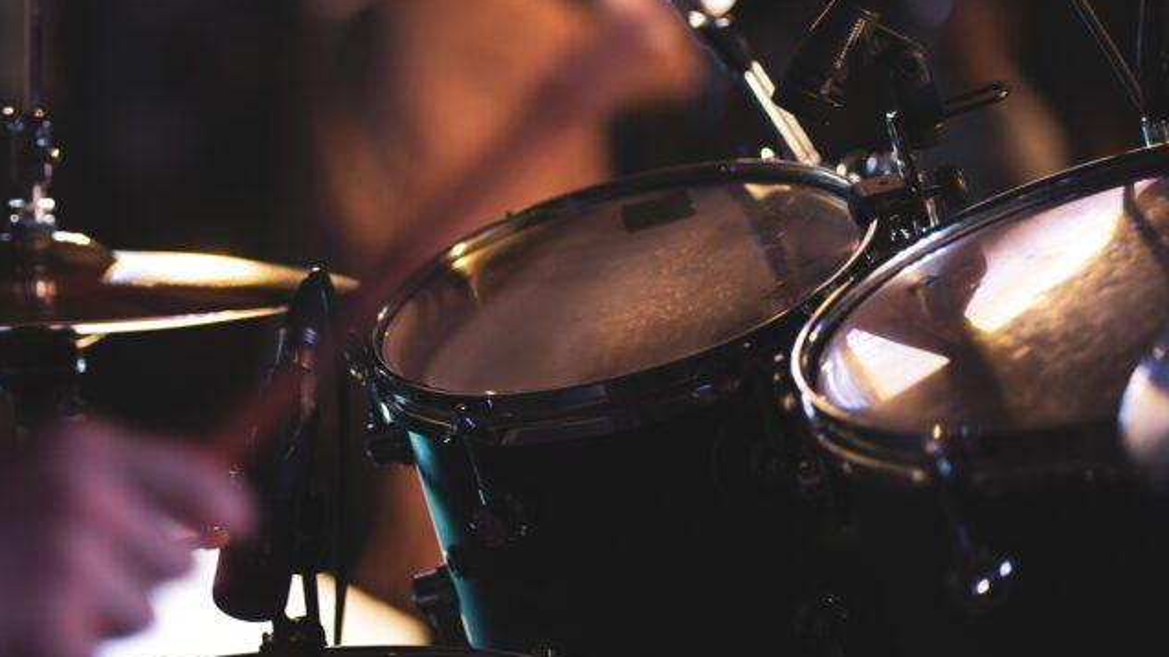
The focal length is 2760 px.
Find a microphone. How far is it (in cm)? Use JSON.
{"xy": [283, 472], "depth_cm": 124.0}
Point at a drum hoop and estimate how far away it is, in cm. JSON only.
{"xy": [630, 386], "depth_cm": 139.3}
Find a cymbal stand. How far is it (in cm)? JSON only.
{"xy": [35, 204], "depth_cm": 155.9}
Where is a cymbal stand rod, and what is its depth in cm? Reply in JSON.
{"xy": [32, 54], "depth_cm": 155.2}
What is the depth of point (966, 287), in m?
1.293
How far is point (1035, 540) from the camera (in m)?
1.160
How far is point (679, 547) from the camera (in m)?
1.419
